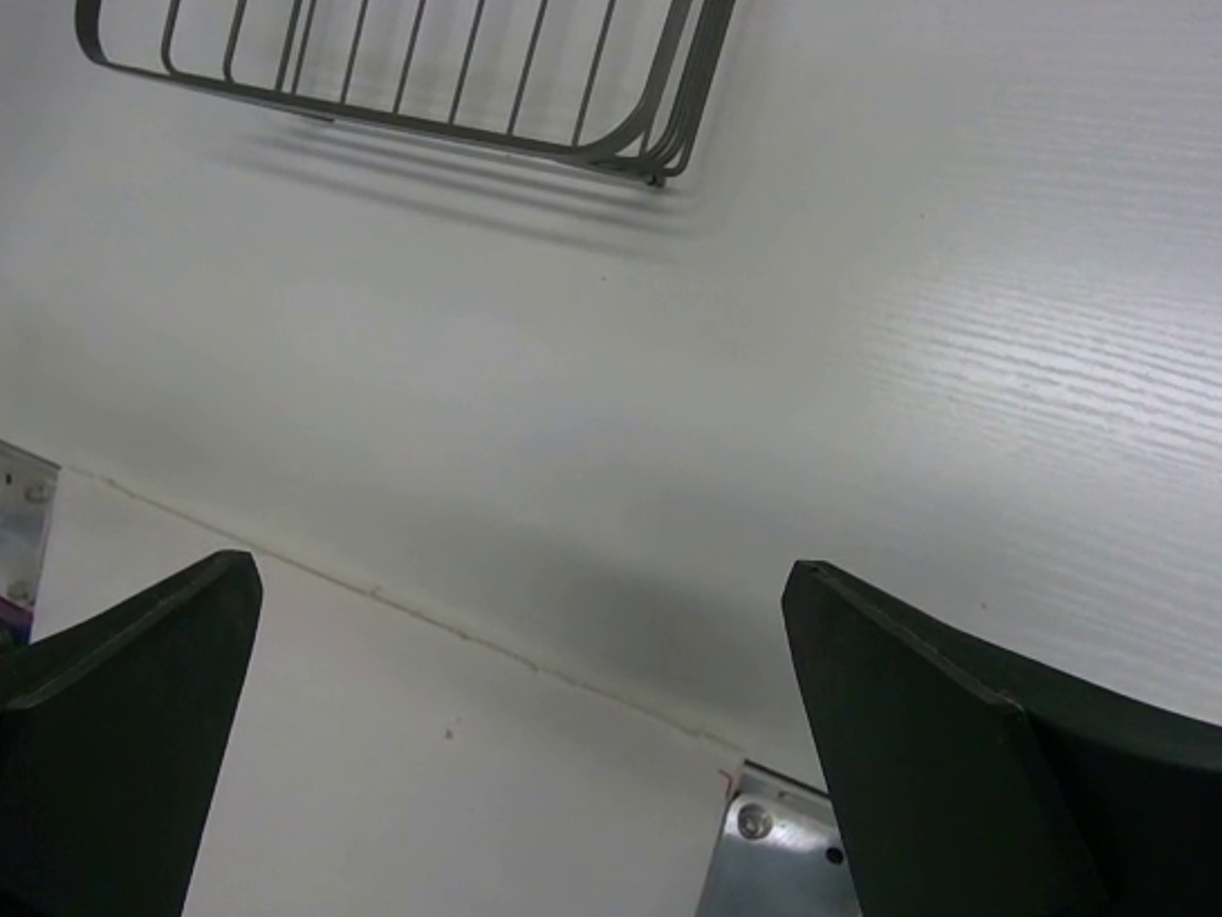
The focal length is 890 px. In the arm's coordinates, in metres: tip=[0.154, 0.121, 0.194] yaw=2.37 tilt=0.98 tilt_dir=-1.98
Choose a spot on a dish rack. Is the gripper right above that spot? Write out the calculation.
Dish rack: at (552, 30)
Going straight down, the gripper lands at: (772, 518)
Gap right in the image: about -0.084 m
Gap up in the image: about 0.201 m
Image right, in the arm's axes = (cos(yaw), sin(yaw)) = (cos(2.37), sin(2.37)) = (-0.717, 0.697)
Image up, in the arm's axes = (-sin(yaw), cos(yaw)) = (-0.697, -0.717)
Move = gap right * image right + gap up * image up = -0.084 * (-0.717, 0.697) + 0.201 * (-0.697, -0.717) = (-0.080, -0.203) m
Goal = tip + move = (0.154, 0.121) + (-0.080, -0.203) = (0.074, -0.082) m
Length of the move = sqrt((-0.080)^2 + (-0.203)^2) = 0.218 m
Lined up (within 0.02 m)? 0.218 >= 0.02, so no
